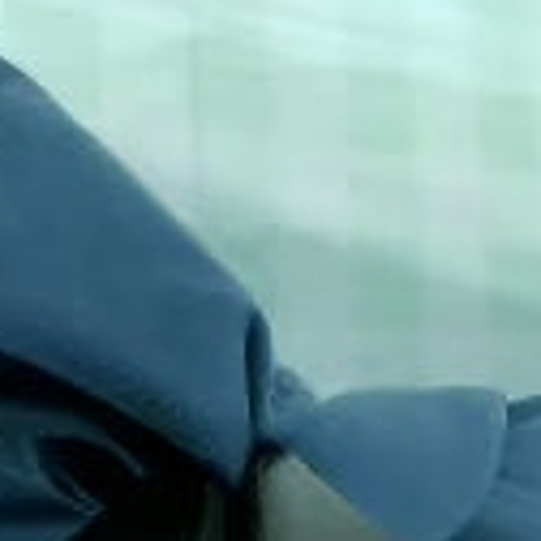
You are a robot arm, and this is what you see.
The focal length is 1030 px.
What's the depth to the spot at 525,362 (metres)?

0.509 m

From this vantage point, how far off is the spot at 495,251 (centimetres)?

51.4 cm

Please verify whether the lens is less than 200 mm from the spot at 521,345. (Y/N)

N

